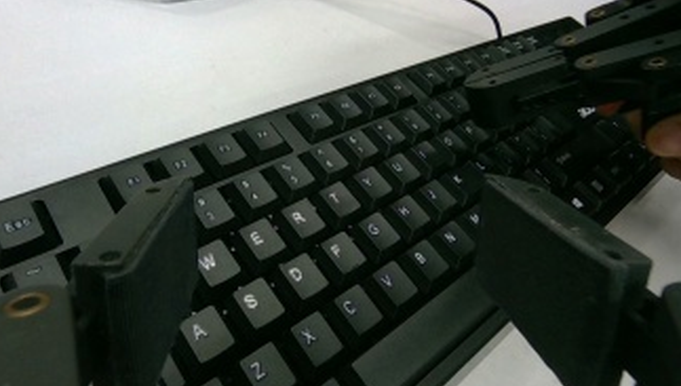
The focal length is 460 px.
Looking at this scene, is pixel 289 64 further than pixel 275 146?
Yes

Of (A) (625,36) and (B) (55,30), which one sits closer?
(A) (625,36)

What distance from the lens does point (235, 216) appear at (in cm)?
16.1

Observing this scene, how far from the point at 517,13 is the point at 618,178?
20.9cm

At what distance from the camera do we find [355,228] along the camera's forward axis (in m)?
0.177

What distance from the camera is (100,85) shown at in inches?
8.11

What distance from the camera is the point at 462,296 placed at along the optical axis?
17.7 cm

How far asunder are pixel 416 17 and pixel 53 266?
30.0 cm

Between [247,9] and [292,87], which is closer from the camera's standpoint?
[292,87]

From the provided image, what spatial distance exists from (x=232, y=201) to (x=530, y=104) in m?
0.130

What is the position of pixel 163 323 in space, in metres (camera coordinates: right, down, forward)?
(-0.032, 0.024, 0.081)

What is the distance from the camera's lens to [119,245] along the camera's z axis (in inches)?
2.74

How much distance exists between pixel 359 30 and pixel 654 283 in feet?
0.727

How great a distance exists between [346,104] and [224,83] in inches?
2.69

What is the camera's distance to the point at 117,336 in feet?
0.215

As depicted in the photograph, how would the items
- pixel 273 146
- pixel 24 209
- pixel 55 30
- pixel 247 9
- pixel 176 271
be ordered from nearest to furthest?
1. pixel 176 271
2. pixel 24 209
3. pixel 273 146
4. pixel 55 30
5. pixel 247 9

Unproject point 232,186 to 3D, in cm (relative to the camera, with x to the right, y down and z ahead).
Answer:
(-4.0, -0.2, 16.8)

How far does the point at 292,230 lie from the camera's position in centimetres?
16.7

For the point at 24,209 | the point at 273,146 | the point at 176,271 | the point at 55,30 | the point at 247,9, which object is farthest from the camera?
the point at 247,9

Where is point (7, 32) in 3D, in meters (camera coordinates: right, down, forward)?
(-0.165, -0.079, 0.208)

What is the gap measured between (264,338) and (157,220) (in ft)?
0.250

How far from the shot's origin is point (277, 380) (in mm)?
134

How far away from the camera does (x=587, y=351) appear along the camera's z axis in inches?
2.87
